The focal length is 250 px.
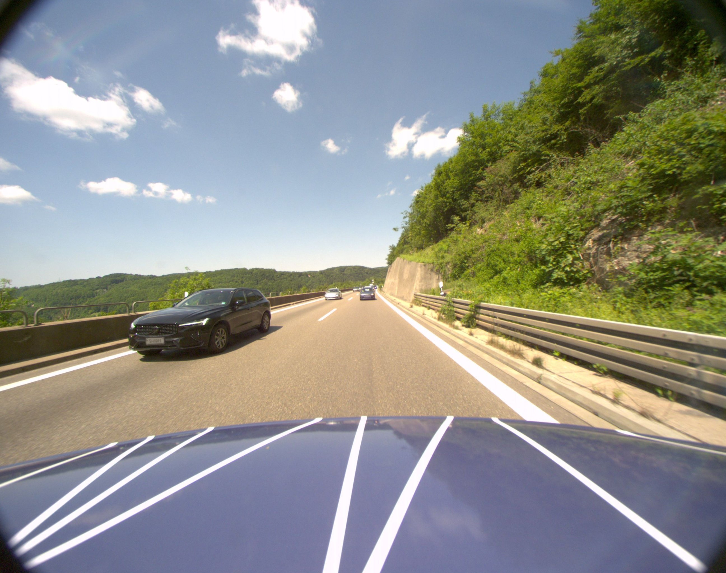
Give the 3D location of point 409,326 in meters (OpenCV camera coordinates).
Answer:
(1.80, 1.48, 10.07)

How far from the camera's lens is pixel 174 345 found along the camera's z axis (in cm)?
558

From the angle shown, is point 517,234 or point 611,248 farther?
point 517,234

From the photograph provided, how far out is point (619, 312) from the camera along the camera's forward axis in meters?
5.34

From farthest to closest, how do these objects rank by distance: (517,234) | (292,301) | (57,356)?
(292,301) → (517,234) → (57,356)

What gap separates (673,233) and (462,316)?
5.03 metres

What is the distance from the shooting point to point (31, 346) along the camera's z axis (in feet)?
19.0

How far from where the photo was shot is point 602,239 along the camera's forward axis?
22.7 ft

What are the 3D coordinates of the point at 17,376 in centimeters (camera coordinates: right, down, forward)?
(-693, 173, 509)

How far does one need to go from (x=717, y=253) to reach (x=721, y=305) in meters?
1.02

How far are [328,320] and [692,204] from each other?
1172 centimetres

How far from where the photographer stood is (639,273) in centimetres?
534

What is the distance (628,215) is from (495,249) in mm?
7167

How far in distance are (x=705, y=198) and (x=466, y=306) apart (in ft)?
17.0

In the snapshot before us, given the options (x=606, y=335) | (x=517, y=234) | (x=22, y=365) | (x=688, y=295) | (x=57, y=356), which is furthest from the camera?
(x=517, y=234)

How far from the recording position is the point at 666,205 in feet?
18.9

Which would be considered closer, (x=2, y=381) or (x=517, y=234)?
(x=2, y=381)

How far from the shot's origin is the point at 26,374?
522cm

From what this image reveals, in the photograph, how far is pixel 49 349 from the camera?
6.13 meters

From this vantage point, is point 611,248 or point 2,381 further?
point 611,248

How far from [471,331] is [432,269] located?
11.4 m

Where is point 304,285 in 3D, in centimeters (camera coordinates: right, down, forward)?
(-1352, -78, 5723)

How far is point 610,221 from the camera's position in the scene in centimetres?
687
